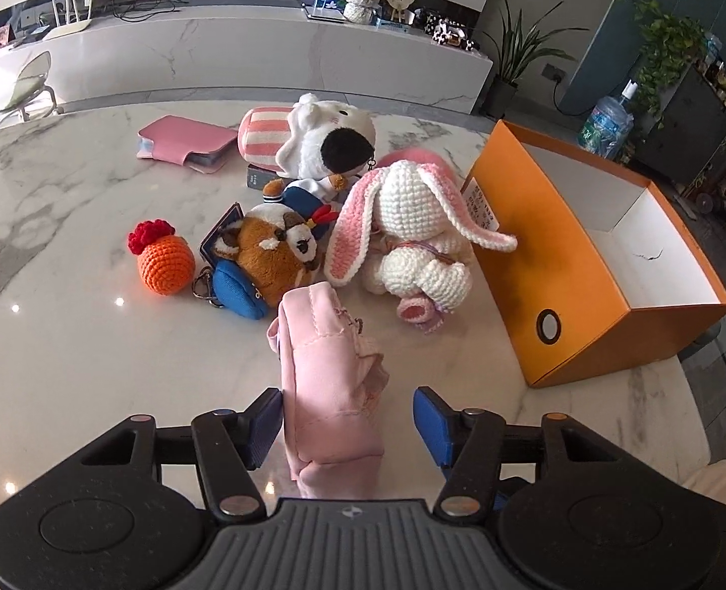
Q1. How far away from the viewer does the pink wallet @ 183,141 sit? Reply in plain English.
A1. 31.7 cm, roughly.

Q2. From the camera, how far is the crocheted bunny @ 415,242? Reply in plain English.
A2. I'd estimate 24.9 cm.

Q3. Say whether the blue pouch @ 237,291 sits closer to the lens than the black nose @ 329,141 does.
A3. yes

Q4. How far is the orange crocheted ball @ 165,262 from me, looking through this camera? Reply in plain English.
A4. Roughly 22.0 cm.

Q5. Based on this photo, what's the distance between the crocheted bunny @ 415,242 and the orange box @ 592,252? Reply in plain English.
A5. It's about 12.1 cm.

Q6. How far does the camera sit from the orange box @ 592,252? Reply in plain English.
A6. Estimated at 21.4 cm.

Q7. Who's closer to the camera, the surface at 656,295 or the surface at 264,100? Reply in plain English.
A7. That's the surface at 656,295.

